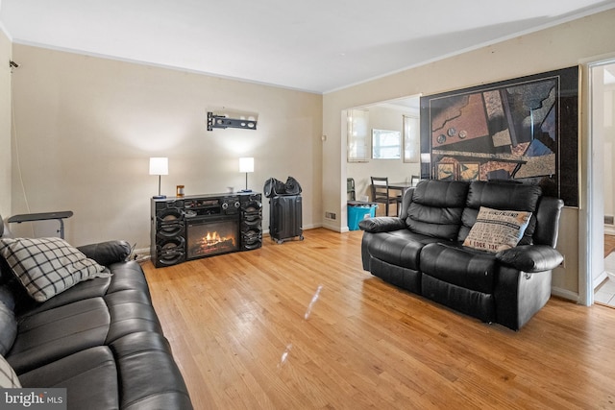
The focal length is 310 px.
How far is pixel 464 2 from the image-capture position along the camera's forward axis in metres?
2.54

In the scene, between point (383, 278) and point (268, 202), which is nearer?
point (383, 278)

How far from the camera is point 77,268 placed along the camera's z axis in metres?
1.95

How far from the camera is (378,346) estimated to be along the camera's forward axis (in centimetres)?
213

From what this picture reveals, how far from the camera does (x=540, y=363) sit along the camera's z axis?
76.0 inches

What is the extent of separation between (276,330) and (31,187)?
126 inches

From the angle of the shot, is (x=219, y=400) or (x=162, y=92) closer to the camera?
(x=219, y=400)

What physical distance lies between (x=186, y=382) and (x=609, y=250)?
212 inches

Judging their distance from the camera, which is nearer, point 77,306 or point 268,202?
point 77,306

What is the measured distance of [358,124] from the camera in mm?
6508

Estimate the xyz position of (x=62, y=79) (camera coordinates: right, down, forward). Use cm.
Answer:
(-277, -143, 354)

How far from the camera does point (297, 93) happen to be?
18.0 ft

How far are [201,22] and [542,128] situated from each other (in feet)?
10.9

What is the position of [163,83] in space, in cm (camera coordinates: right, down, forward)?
(-191, -163, 416)

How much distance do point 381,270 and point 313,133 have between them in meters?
3.34

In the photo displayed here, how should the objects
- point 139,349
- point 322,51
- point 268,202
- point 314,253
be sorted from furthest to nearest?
1. point 268,202
2. point 314,253
3. point 322,51
4. point 139,349

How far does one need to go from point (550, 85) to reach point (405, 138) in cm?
459

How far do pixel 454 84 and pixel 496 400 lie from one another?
3244 mm

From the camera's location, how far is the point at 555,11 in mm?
2645

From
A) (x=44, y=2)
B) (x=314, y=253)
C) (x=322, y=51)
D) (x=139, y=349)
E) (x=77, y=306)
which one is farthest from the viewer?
(x=314, y=253)

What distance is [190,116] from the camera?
14.4 feet

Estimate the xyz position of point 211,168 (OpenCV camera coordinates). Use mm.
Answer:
(-1419, -542, 4633)

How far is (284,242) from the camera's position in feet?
16.2
